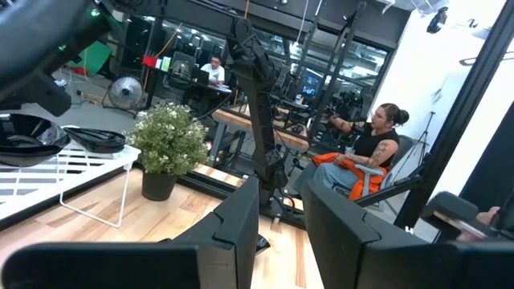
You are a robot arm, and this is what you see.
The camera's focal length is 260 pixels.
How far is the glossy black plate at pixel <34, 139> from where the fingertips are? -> 36 cm.
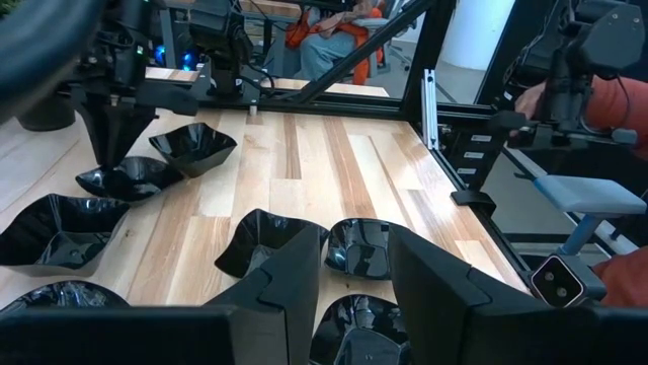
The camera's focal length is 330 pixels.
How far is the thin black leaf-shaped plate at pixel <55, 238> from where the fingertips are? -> 33 cm.
